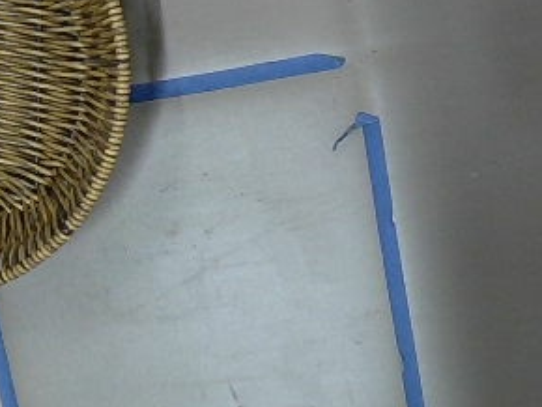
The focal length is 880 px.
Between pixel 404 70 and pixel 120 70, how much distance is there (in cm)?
14.7

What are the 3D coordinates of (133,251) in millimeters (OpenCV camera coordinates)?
(-77, 27, 504)

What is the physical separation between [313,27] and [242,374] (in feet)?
0.665

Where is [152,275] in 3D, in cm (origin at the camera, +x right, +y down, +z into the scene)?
(-6.7, 4.1, 50.6)

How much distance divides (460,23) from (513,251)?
128 mm

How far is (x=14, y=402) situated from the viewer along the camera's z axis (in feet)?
1.755

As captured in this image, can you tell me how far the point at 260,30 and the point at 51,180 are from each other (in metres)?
0.142

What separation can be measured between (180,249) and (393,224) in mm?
121

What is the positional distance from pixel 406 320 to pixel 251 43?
6.93 inches

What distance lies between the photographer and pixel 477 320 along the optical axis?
0.484 meters

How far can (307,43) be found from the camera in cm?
46.5

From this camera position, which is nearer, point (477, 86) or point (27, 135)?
point (477, 86)

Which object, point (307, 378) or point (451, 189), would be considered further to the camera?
point (307, 378)

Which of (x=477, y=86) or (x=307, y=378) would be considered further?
(x=307, y=378)

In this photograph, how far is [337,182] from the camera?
0.479 metres

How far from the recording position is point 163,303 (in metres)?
0.508

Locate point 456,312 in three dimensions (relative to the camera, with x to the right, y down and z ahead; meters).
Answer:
(0.105, 0.062, 0.485)

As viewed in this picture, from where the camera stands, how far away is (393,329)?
1.617 ft

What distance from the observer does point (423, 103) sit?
46.3 cm

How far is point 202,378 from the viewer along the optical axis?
1.688ft

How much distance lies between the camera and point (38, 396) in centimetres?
53.2
